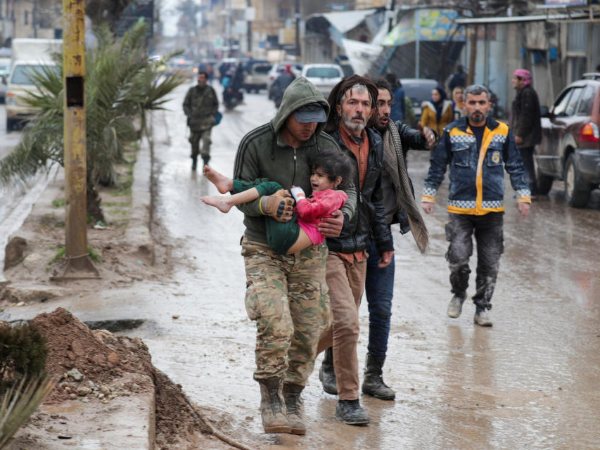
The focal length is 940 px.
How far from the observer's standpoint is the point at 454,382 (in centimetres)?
562

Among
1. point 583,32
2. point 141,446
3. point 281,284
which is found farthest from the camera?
point 583,32

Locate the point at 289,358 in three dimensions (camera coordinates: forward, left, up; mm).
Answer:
(4680, 53, -668)

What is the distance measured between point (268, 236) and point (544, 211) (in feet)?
30.4

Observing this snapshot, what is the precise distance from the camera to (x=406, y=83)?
28.5 meters

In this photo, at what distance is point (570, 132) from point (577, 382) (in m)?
8.34

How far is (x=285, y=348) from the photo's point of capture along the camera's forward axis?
4.41 m

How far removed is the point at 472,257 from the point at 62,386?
602cm

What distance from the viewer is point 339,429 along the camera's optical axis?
4.78 metres

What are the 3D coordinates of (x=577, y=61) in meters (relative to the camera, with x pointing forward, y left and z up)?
(25.54, -7.56, 4.46)

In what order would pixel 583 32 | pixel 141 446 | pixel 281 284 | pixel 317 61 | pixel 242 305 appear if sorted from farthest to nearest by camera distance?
pixel 317 61 → pixel 583 32 → pixel 242 305 → pixel 281 284 → pixel 141 446

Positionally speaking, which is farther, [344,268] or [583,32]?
[583,32]

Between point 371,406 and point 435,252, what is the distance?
194 inches

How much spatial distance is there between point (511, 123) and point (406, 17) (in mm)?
24702

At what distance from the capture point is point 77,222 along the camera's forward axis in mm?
7921

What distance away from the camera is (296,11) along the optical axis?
229 feet

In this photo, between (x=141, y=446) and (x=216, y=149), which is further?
(x=216, y=149)

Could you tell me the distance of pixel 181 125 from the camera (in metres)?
28.2

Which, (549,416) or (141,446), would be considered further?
(549,416)

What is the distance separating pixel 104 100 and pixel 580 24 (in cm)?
1839

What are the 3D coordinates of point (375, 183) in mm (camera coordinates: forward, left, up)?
(5107, -414, 224)

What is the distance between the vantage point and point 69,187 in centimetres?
782

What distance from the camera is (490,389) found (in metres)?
5.51
